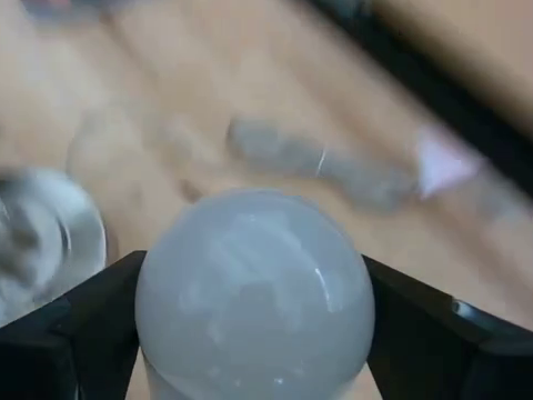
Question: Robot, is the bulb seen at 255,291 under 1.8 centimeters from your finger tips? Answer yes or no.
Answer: No.

